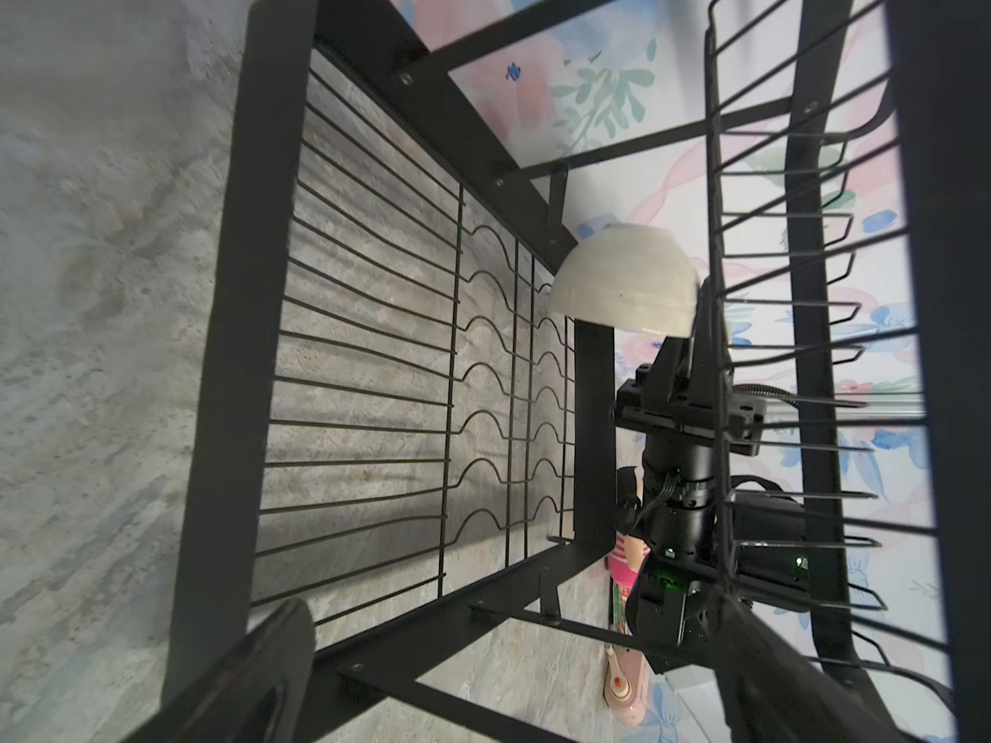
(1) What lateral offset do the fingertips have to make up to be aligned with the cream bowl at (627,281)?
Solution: 7.5 cm right.
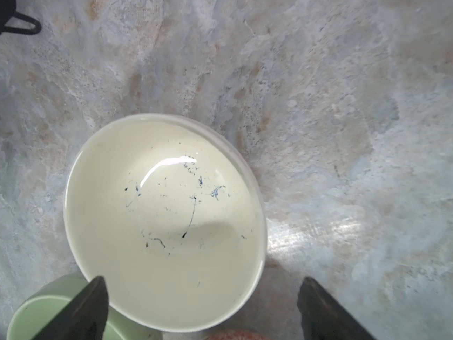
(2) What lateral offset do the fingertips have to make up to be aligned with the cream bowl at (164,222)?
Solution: 3.3 cm left.
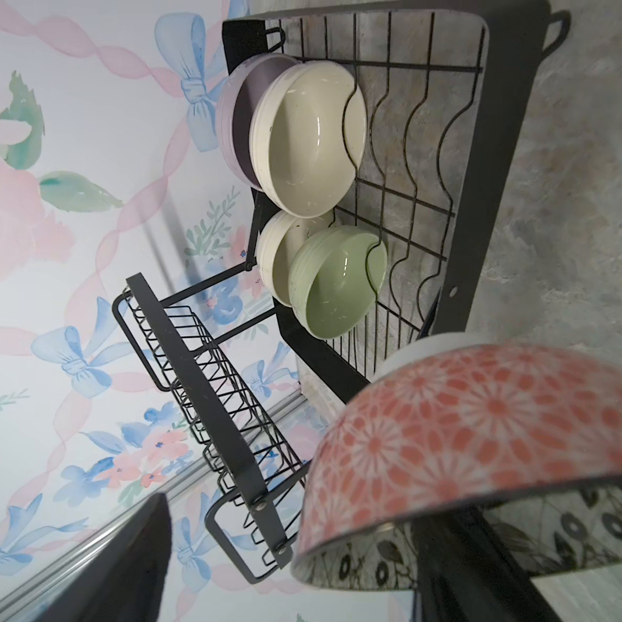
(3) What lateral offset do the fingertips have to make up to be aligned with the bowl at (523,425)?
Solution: 4.2 cm right.
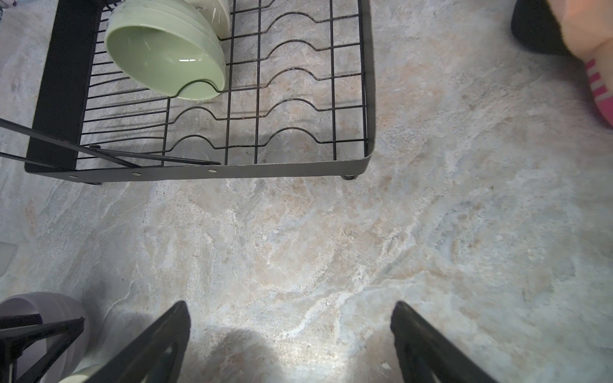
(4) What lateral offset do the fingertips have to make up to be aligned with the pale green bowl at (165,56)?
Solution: 15.9 cm left.
